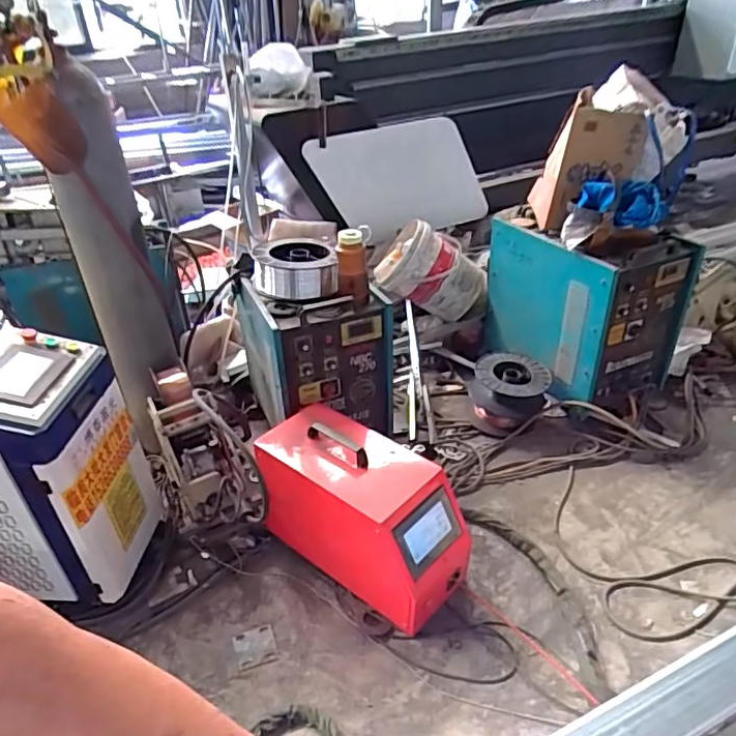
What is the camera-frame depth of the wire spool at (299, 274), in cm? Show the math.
Edge pixels: (252, 273), (338, 272)
True span across the line of sight ≈ 26.7 cm
Apparent span = sqrt((338 - 252)^2 + (273 - 272)^2) = 86 px
Focal length ≈ 580 px
Distance from the camera = focal length * true span / apparent span = 580 * 26.7 / 86 = 180.1 cm
